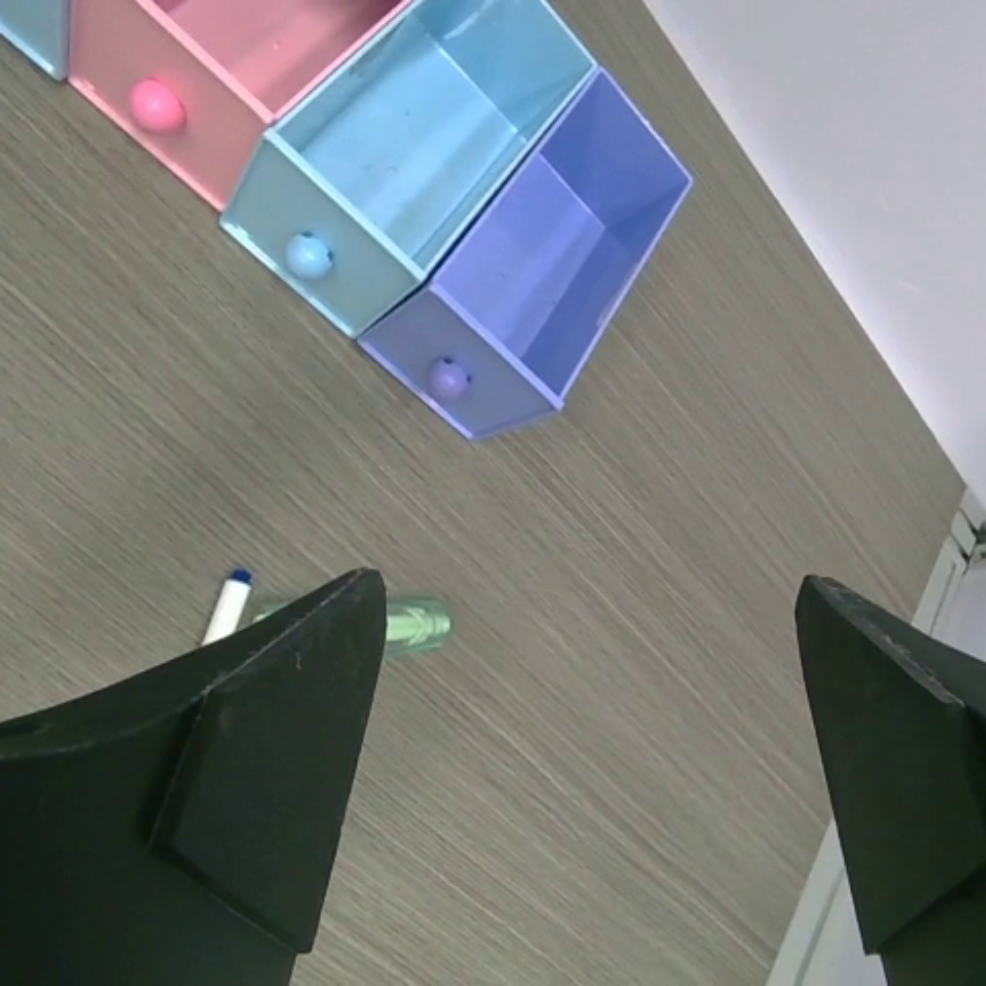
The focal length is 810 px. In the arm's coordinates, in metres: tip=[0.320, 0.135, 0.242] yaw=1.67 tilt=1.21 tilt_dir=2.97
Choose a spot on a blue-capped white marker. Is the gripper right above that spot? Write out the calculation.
Blue-capped white marker: pixel (233, 600)
Going straight down, the gripper lands at: (267, 645)
Offset right in the picture ≈ -0.016 m
Offset up in the picture ≈ 0.017 m
Picture right, in the arm's axes = (cos(yaw), sin(yaw)) = (cos(1.67), sin(1.67)) = (-0.099, 0.995)
Picture up, in the arm's axes = (-sin(yaw), cos(yaw)) = (-0.995, -0.099)
Move = offset right × picture right + offset up × picture up = -0.016 × (-0.099, 0.995) + 0.017 × (-0.995, -0.099) = (-0.015, -0.018) m
Goal = tip + move = (0.320, 0.135) + (-0.015, -0.018) = (0.305, 0.117) m
Length of the move = √((-0.015)² + (-0.018)²) = 0.023 m
Lined up (within 0.02 m)? 0.023 ≥ 0.02, so no
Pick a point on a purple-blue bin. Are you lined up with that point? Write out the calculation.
Purple-blue bin: pixel (491, 339)
Going straight down, the gripper lands at: (267, 645)
Offset right in the picture ≈ 0.054 m
Offset up in the picture ≈ 0.120 m
Picture right, in the arm's axes = (cos(yaw), sin(yaw)) = (cos(1.67), sin(1.67)) = (-0.099, 0.995)
Picture up, in the arm's axes = (-sin(yaw), cos(yaw)) = (-0.995, -0.099)
Move = offset right × picture right + offset up × picture up = 0.054 × (-0.099, 0.995) + 0.120 × (-0.995, -0.099) = (-0.125, 0.042) m
Goal = tip + move = (0.320, 0.135) + (-0.125, 0.042) = (0.195, 0.177) m
Length of the move = √((-0.125)² + 0.042²) = 0.132 m
Lined up (within 0.02 m)? 0.132 ≥ 0.02, so no
